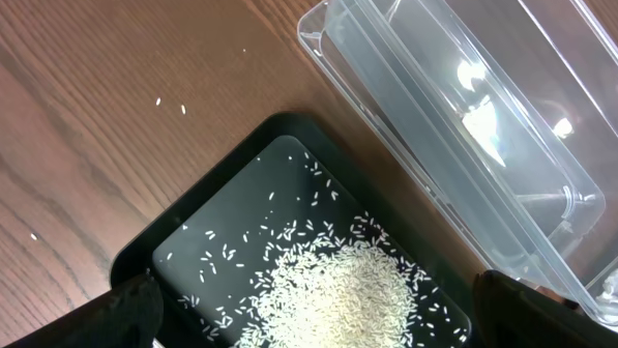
Question: I want to know how far the spot at x=540, y=34 is from the camera.
Answer: Looks like 34.8 cm.

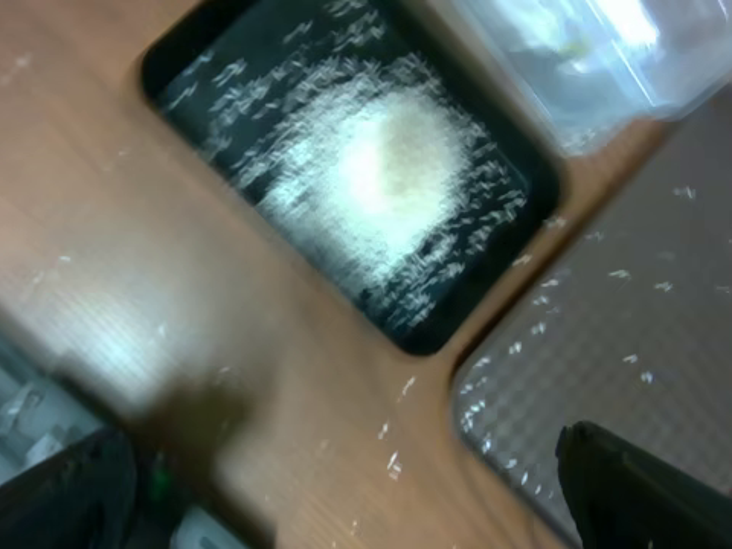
Question: I want to know how far the spot at x=54, y=247 is from the camera.
Answer: Looks like 31.5 cm.

